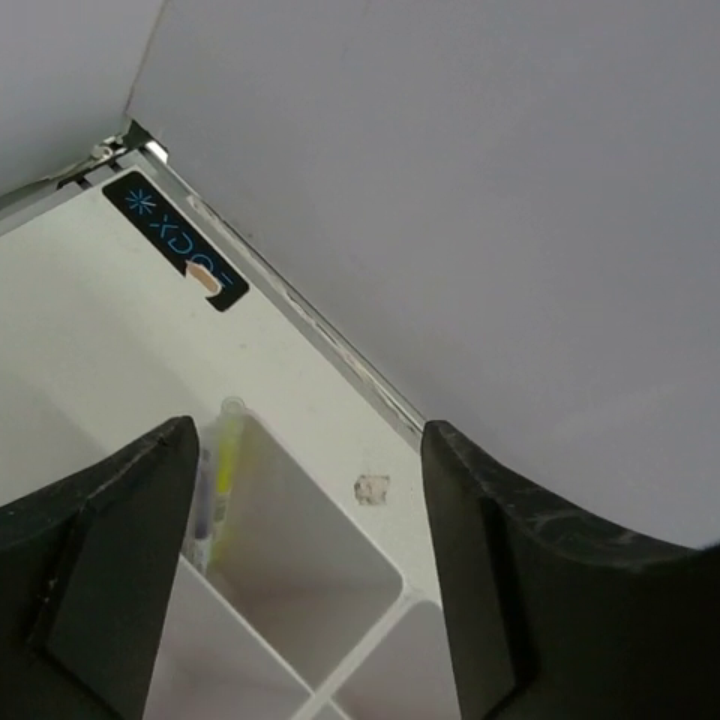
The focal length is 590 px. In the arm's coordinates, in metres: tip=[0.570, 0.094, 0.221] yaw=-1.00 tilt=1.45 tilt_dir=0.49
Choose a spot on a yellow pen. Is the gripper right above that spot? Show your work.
Yellow pen: at (224, 467)
Spot straight below the gripper: (99, 569)
Gap right in the image ≈ 0.012 m
Gap up in the image ≈ 0.019 m
Image right, in the arm's axes = (cos(yaw), sin(yaw)) = (cos(-1.00), sin(-1.00)) = (0.540, -0.841)
Image up, in the arm's axes = (-sin(yaw), cos(yaw)) = (0.841, 0.540)
Move = gap right × image right + gap up × image up = 0.012 × (0.540, -0.841) + 0.019 × (0.841, 0.540) = (0.022, 0.000) m
Target = tip + move = (0.570, 0.094) + (0.022, 0.000) = (0.592, 0.094) m
Length of the move = √(0.022² + 0.000²) = 0.022 m
Lined up (within 0.02 m)? 0.022 ≥ 0.02, so no
